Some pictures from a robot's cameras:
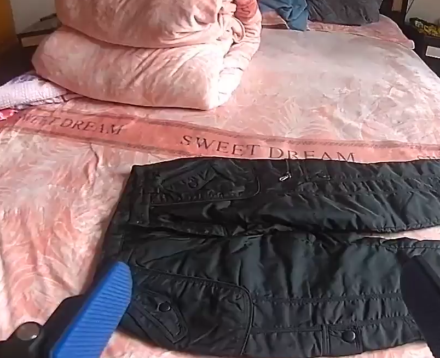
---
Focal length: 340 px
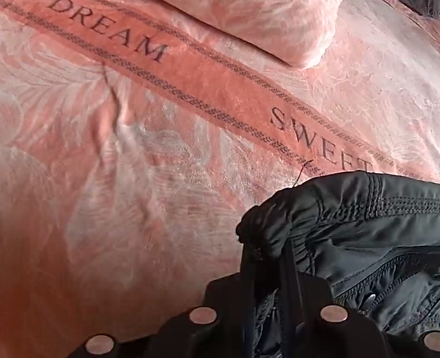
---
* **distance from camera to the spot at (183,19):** 51 centimetres
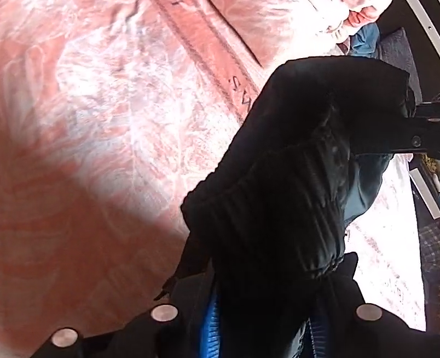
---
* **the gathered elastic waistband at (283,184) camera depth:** 10 centimetres
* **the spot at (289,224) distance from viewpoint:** 10 centimetres
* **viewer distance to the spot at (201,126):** 49 centimetres
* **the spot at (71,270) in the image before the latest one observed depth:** 27 centimetres
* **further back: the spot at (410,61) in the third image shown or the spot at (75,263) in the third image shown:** the spot at (410,61) in the third image shown
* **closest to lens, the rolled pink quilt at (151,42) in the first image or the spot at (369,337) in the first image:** the spot at (369,337) in the first image
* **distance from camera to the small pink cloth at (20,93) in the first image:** 93 centimetres
